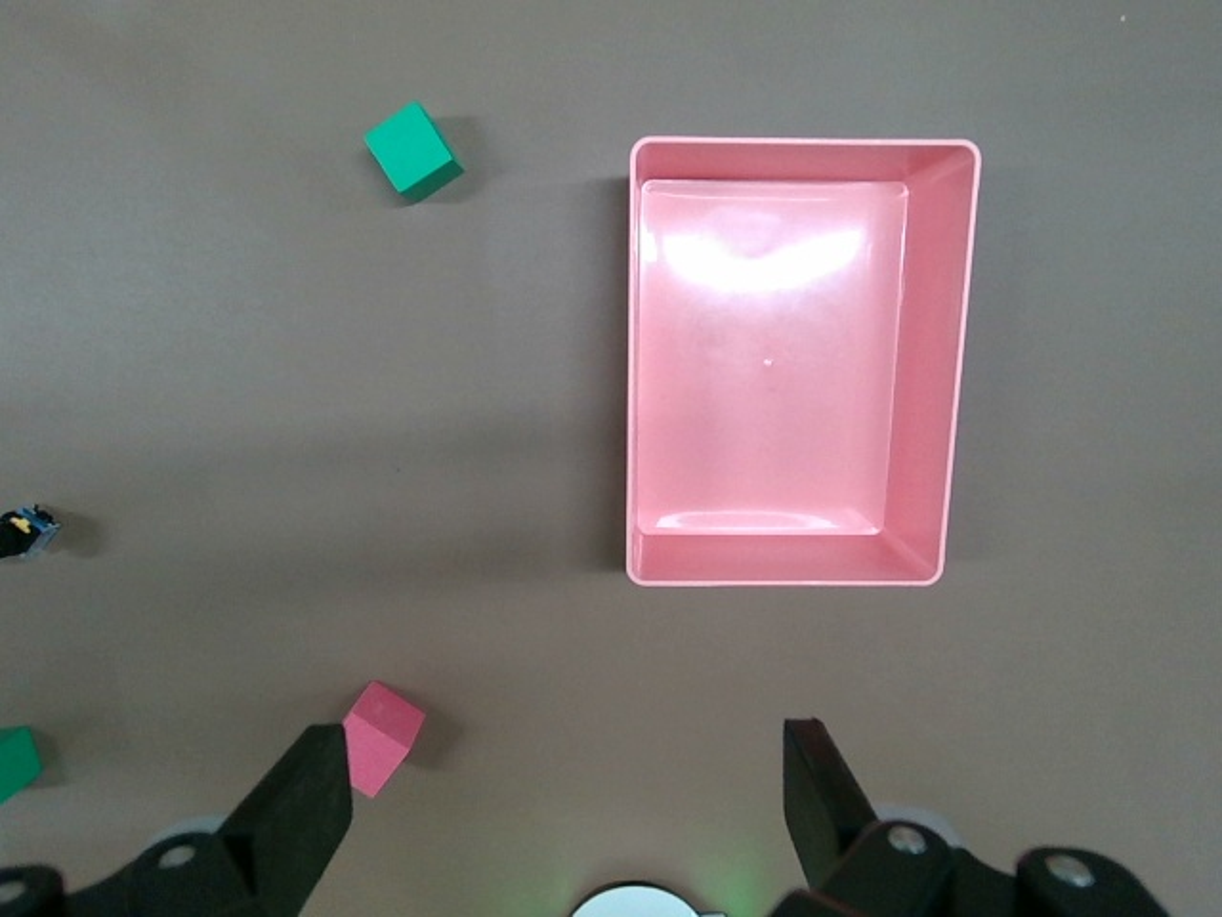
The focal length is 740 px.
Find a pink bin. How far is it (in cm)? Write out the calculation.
Pixel: (953, 365)
Opposite edges: (800, 585), (805, 140)
Apparent size = sqrt((805 - 800)**2 + (585 - 140)**2) = 445 px
Physical size ~ 32.3 cm
Depth = focal length * physical size / apparent size = 740 * 32.3 / 445 = 53.7 cm
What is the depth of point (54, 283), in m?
0.610
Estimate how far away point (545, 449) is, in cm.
63.9
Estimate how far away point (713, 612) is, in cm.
66.9
